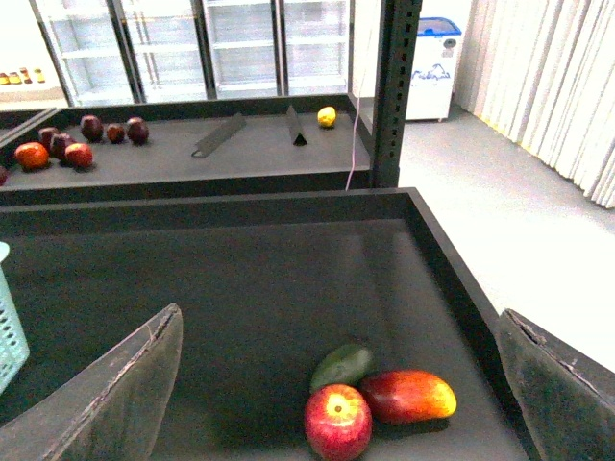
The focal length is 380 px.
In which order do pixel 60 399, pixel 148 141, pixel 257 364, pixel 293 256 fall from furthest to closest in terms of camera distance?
pixel 148 141, pixel 293 256, pixel 257 364, pixel 60 399

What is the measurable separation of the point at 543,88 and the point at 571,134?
45.5cm

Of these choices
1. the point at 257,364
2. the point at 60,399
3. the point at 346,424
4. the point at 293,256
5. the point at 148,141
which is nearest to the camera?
the point at 60,399

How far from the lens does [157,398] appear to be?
85 mm

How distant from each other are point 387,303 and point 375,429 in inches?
9.24

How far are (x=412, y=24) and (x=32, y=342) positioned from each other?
0.848 metres

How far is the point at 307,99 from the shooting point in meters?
1.545

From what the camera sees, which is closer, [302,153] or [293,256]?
[293,256]

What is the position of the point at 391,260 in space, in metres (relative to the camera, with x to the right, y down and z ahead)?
(0.168, 0.051, 0.766)

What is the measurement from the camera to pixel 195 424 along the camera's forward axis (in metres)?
0.489

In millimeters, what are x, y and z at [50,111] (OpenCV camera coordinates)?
(-968, -465, 1427)

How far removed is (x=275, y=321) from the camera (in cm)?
63.7

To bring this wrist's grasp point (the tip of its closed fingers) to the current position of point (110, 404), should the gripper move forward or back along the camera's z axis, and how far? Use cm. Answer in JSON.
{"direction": "back", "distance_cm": 3.2}

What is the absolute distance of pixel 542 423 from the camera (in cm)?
8.3

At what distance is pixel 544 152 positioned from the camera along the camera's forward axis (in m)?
2.697

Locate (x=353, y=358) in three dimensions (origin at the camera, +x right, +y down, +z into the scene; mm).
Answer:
(61, 166, 514)

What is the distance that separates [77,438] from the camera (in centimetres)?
6.1

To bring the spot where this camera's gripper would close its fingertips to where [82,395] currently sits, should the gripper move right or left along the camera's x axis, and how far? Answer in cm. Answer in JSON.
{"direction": "left", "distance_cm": 4.7}

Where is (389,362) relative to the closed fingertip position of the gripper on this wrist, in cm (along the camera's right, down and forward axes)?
(11.3, 16.5, 46.1)

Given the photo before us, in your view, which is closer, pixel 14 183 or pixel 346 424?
pixel 346 424

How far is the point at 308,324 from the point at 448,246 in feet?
0.983

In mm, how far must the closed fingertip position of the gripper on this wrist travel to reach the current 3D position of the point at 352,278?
634

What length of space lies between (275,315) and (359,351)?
17.8cm

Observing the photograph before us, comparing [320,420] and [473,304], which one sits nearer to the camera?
[320,420]

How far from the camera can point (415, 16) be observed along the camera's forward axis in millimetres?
690

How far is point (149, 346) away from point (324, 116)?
4.609ft

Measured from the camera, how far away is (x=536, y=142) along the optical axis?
2.772 metres
